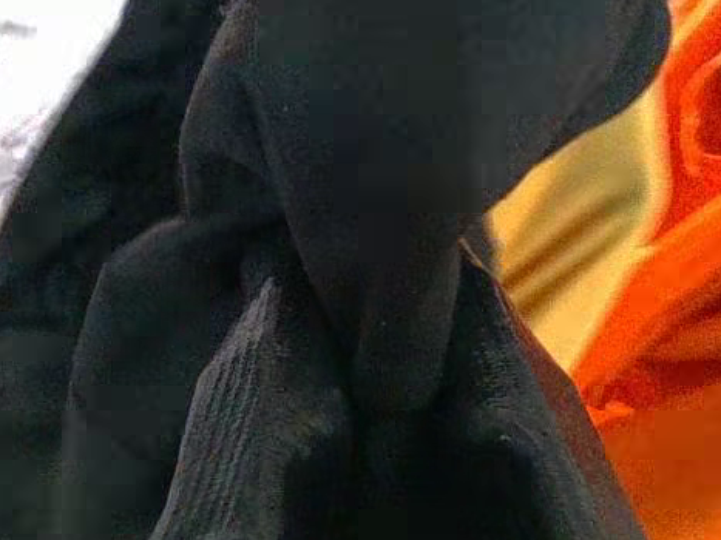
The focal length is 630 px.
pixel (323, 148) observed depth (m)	0.061
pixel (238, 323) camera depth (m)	0.067
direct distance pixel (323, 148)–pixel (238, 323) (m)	0.021
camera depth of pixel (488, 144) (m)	0.061
